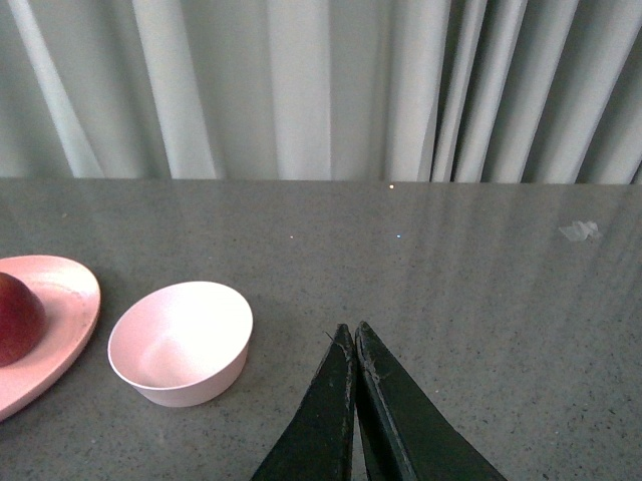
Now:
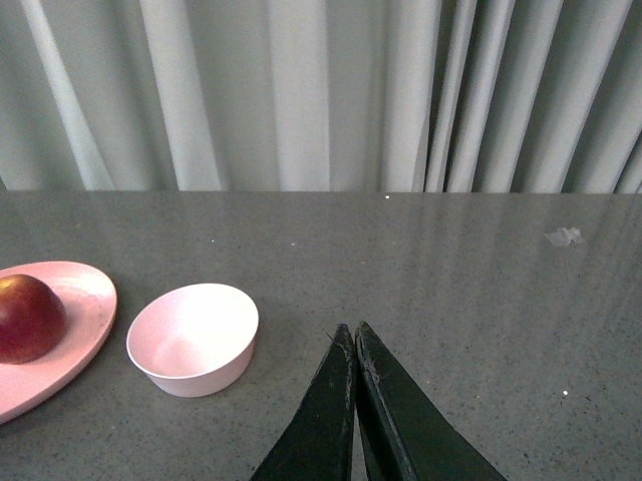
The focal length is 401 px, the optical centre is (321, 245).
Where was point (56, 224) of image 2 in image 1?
[41, 215]
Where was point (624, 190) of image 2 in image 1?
[640, 181]
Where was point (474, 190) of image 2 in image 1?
[484, 180]
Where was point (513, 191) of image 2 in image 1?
[524, 182]
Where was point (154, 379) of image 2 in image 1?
[139, 389]
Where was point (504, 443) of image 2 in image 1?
[521, 462]
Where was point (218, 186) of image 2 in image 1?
[213, 174]
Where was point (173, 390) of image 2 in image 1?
[159, 400]
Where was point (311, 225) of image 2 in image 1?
[311, 217]
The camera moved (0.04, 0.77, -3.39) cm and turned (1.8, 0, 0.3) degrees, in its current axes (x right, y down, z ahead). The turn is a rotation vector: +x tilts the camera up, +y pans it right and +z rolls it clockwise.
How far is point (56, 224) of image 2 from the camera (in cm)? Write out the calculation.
In image 1: (41, 215)
Lens distortion: small
Corrected for the turn = (41, 215) rotated by (-1.8, 0, -0.3) degrees = (41, 229)
Parallax in x = 41 - 56 = -15 px
Pixels from centre = 41 - 321 = -280 px
Depth = (focal length * move right - pixels from centre * move ahead) / parallax = (401 * 0.04 - (-280) * (-3.39)) / (-15) = (16.04 - 949.2) / (-15) = -933.16 / (-15) = 62.2 cm
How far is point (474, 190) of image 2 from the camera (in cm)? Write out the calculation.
In image 1: (484, 180)
Lens distortion: small
Corrected for the turn = (484, 180) rotated by (-1.8, 0, -0.3) degrees = (483, 192)
Parallax in x = 483 - 474 = 9 px, too small to triangulate
Depth: about 71.6 cm
